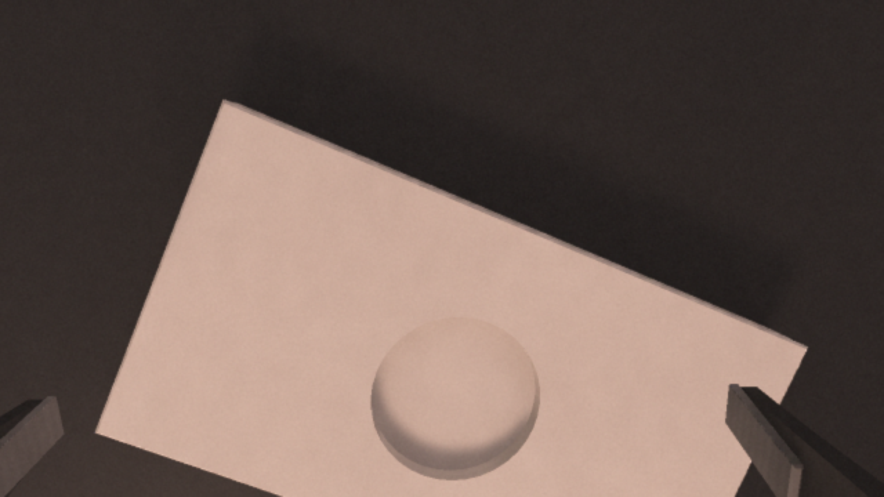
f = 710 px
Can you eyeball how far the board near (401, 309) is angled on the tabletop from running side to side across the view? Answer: ~23°
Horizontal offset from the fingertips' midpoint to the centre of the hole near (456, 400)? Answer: ~17 millimeters
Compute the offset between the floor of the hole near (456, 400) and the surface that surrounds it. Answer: ~4 millimeters
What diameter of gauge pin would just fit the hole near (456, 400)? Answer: ~33 millimeters
